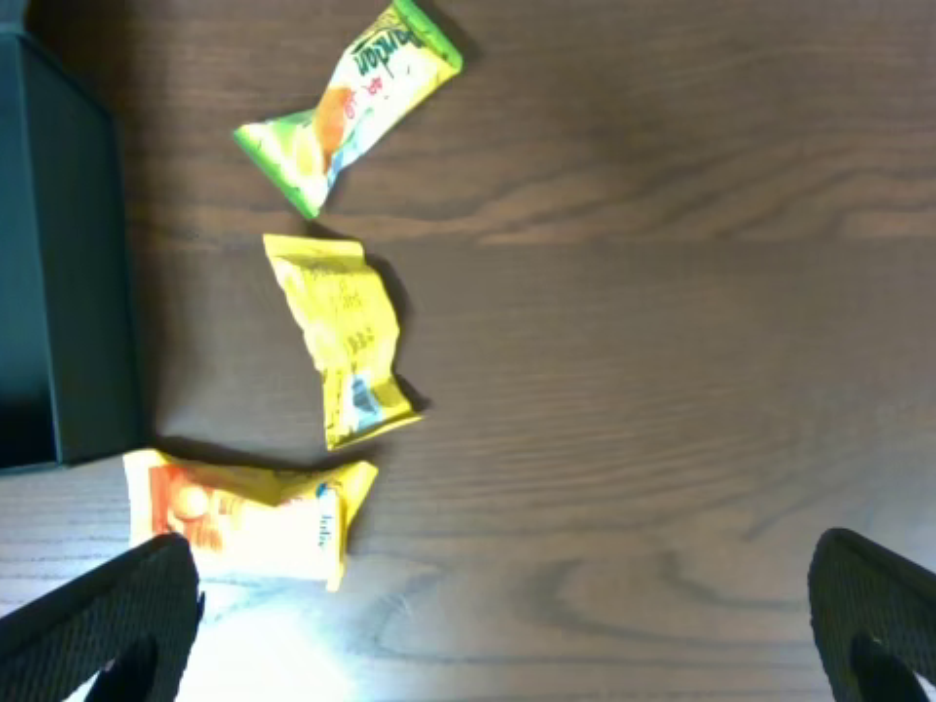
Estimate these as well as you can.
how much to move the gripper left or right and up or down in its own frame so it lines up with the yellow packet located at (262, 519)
111 millimeters left, 128 millimeters down.
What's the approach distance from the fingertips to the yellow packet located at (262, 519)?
166 millimeters.
